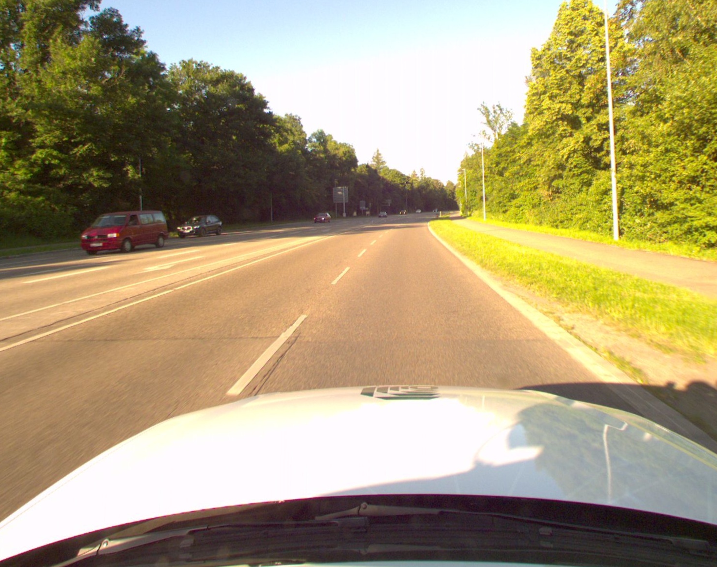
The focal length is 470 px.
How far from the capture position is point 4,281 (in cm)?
1269

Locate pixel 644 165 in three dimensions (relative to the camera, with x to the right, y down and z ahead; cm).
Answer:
(883, -355, 1358)

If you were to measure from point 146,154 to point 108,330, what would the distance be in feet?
121

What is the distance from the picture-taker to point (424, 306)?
298 inches

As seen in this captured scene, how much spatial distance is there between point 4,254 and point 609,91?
28.2 metres

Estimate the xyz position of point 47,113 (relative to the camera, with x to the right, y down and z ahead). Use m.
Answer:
(-19.62, -10.70, 30.19)

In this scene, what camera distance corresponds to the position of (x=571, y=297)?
765 centimetres

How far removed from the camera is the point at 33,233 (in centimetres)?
3266

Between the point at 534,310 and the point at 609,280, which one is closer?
the point at 534,310

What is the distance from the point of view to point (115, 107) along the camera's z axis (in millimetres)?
33142

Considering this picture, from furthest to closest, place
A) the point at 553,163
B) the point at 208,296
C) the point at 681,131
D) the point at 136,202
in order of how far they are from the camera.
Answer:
the point at 136,202 → the point at 553,163 → the point at 681,131 → the point at 208,296

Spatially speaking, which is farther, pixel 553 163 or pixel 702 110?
pixel 553 163

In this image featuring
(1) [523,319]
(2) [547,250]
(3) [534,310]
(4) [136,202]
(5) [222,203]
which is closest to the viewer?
(1) [523,319]

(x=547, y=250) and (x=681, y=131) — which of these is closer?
(x=681, y=131)

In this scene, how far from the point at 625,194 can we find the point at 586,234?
259 centimetres

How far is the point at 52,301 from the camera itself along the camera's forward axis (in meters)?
9.15

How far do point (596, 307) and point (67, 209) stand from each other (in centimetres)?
3779

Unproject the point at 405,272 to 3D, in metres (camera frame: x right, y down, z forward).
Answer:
(1.19, -0.30, 11.61)

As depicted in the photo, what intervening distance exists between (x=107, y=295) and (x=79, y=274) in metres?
4.60

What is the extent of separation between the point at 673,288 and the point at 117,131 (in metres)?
36.8

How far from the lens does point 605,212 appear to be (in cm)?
2005

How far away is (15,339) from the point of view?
6342 mm

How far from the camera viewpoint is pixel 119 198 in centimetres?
4268
